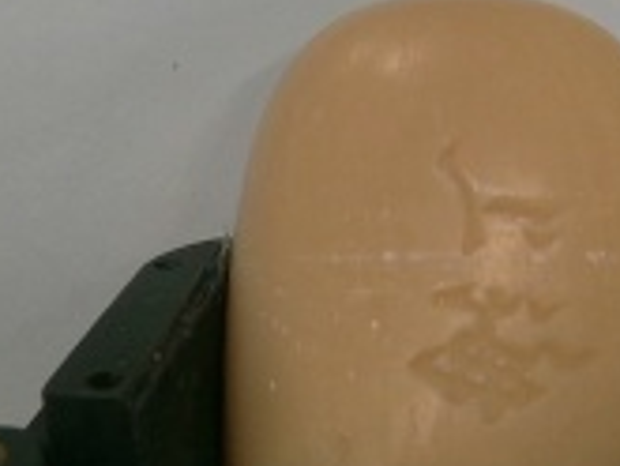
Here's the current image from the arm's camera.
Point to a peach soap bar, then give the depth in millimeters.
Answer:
(x=490, y=366), 70 mm
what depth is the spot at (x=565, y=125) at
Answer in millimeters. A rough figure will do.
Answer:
81 mm
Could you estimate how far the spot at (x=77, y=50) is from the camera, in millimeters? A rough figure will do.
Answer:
132 mm
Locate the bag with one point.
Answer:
I can't find the bag in this picture.
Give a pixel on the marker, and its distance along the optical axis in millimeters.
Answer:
The camera can't see the marker from here.
